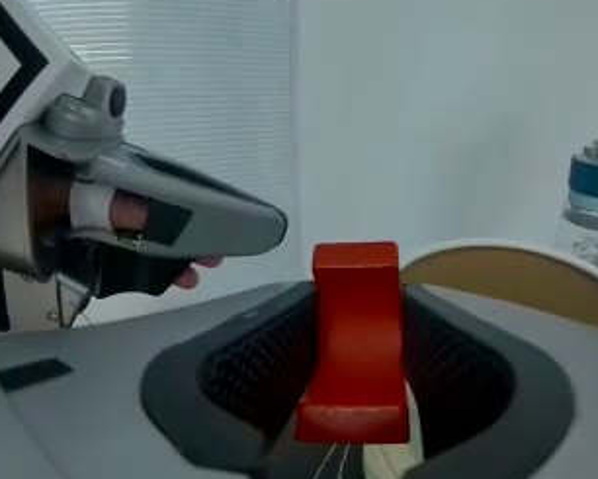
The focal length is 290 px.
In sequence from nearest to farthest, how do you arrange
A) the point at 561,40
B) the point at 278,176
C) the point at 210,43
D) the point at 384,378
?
the point at 384,378 < the point at 561,40 < the point at 210,43 < the point at 278,176

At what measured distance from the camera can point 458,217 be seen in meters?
0.66

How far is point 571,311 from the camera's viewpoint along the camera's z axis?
7.30 inches

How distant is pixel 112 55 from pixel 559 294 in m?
1.16

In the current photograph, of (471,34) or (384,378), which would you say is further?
(471,34)

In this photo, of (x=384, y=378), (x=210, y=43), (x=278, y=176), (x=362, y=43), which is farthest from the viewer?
(x=278, y=176)

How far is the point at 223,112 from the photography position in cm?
96.0

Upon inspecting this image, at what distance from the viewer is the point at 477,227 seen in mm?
631

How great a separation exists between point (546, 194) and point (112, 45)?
125.4cm

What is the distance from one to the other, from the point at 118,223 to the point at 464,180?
2.229 ft

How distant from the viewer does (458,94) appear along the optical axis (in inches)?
21.12

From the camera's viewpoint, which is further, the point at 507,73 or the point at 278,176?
the point at 278,176

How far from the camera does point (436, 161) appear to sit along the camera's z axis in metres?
0.65

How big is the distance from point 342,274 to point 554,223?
62.1 centimetres

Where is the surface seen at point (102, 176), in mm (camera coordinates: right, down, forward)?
(-87, -22, 122)

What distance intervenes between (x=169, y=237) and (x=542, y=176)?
64.8cm

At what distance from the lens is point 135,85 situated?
0.83 meters

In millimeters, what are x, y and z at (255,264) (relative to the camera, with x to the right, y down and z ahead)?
(-178, 105, 1266)

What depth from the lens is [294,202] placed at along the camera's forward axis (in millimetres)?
1213

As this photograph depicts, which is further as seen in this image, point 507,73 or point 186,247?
point 507,73

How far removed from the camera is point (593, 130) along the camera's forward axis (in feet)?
1.14

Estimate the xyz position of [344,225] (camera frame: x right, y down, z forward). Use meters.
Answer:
(0.156, -0.044, 1.026)

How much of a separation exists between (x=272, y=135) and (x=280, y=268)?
56.5 centimetres
